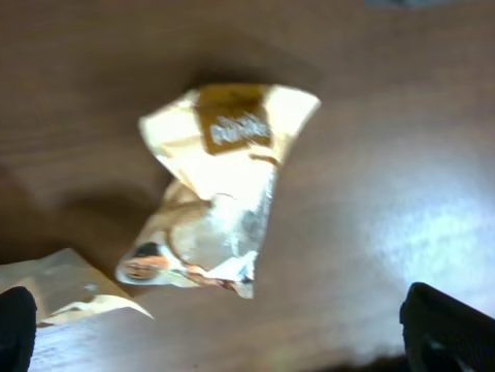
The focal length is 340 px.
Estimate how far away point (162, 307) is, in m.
0.35
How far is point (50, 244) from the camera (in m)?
0.32
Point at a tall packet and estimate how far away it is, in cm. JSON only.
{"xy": [220, 134], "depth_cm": 26.3}
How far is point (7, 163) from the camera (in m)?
0.30
